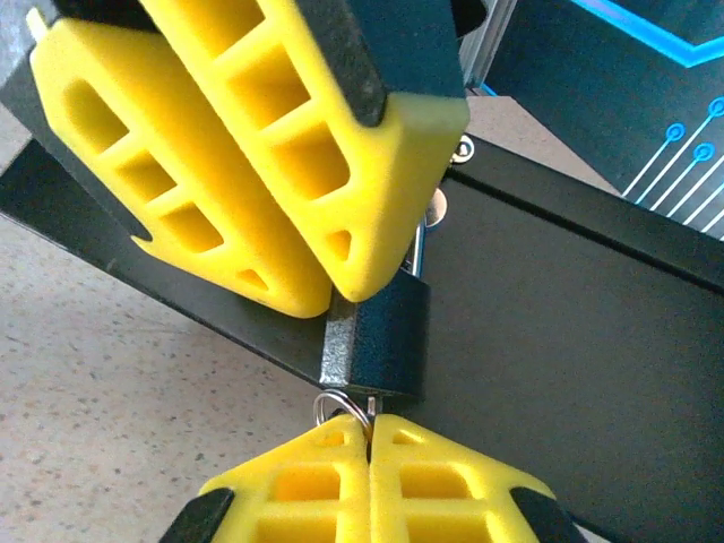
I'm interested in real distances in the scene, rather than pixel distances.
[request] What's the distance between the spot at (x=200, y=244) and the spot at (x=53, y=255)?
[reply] Around 28.9 centimeters.
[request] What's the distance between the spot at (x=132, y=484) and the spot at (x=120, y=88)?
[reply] Around 22.2 centimeters.
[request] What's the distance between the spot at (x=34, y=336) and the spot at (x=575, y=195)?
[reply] Around 30.1 centimeters.
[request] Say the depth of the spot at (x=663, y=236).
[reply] The spot at (x=663, y=236) sits about 12.5 centimeters away.
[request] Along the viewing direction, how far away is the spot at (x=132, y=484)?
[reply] 22.4 centimeters.
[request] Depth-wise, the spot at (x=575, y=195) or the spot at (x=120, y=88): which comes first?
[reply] I'd say the spot at (x=120, y=88).
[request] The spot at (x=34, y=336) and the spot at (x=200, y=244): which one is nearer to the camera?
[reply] It looks like the spot at (x=200, y=244) is nearer.
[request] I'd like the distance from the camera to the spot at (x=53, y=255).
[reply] 30.8 centimeters, roughly.
